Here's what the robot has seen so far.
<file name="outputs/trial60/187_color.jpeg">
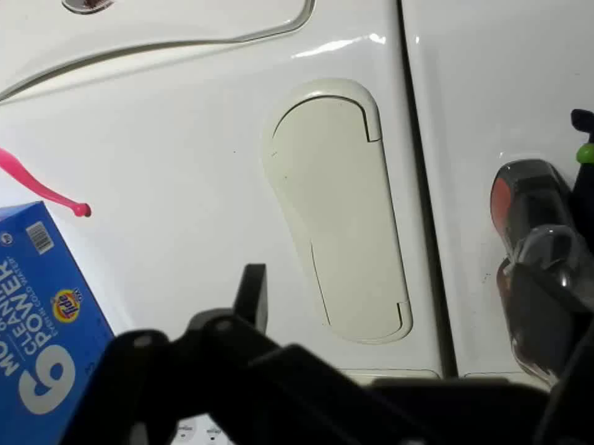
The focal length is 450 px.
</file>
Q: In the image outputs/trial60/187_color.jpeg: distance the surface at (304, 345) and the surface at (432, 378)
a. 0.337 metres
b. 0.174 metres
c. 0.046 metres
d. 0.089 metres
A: b
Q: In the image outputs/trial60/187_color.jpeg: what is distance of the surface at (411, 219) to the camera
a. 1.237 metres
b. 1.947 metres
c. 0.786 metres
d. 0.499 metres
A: d
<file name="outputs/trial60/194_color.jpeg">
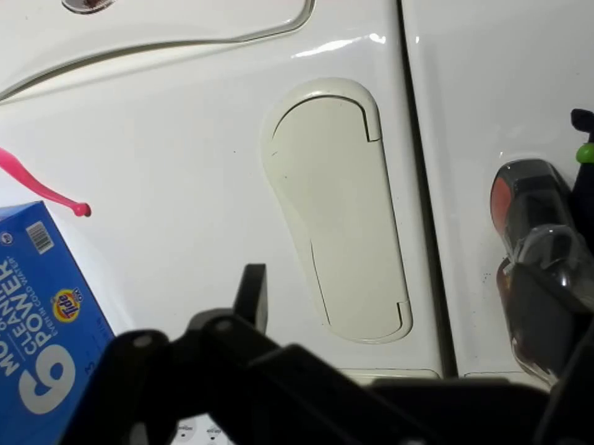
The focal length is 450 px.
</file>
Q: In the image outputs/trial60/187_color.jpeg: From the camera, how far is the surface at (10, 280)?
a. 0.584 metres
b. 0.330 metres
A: a
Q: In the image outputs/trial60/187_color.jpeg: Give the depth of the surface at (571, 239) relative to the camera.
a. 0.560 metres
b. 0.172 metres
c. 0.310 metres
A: c
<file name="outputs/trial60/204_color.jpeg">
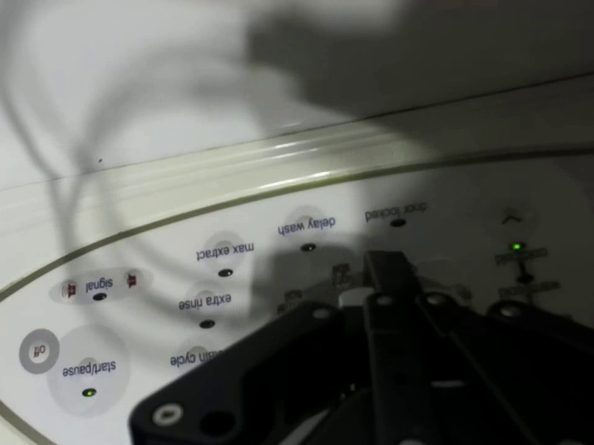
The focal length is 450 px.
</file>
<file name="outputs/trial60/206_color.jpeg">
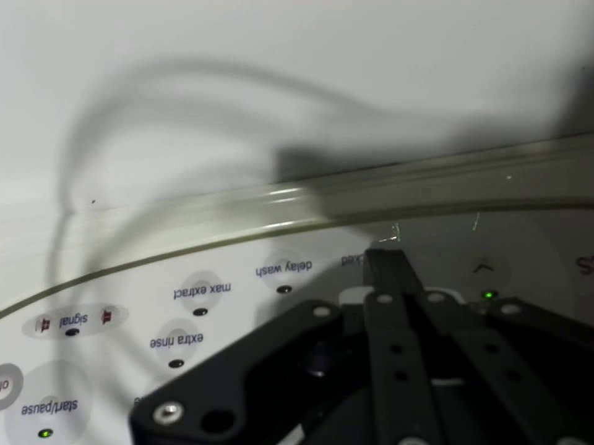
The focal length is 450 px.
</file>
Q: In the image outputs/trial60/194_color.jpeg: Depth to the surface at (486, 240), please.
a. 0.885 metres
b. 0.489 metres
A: b
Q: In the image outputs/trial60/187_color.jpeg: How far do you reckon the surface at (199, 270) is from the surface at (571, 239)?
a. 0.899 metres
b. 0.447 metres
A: b
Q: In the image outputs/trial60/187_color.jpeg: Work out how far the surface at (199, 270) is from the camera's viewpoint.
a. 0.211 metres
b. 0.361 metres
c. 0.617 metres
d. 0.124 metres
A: c
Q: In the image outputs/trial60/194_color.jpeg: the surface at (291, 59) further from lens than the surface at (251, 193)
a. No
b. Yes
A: a
